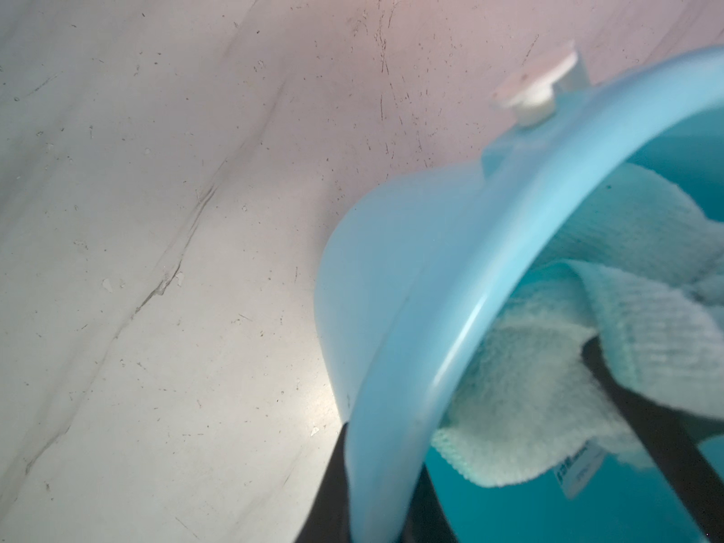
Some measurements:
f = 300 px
(1) Depth to the spot at pixel (108, 476), please. In centimeters, please.
Solution: approx. 27.7 cm
(2) Estimate the distance between the camera and the spot at pixel (233, 220). In centimeters, please.
Solution: approx. 26.5 cm
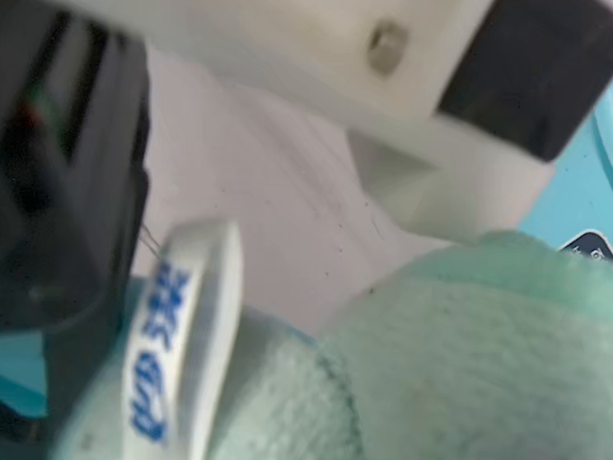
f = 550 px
(3) Depth to the spot at pixel (406, 95), please. In centimeters, please.
Solution: approx. 8.0 cm
(4) Estimate the distance between the camera and the spot at pixel (101, 161). In centimeters, please.
Solution: approx. 8.8 cm
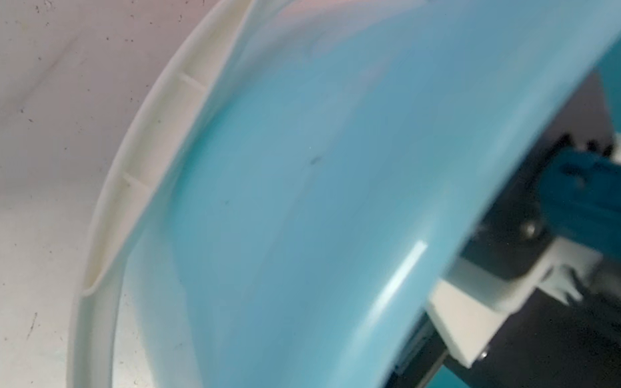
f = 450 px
(5) Depth to the spot at pixel (27, 115), please. In centimeters, please.
Solution: approx. 21.9 cm
(6) Estimate the distance between the camera and the spot at pixel (39, 9). In centimeters, please.
Solution: approx. 22.6 cm
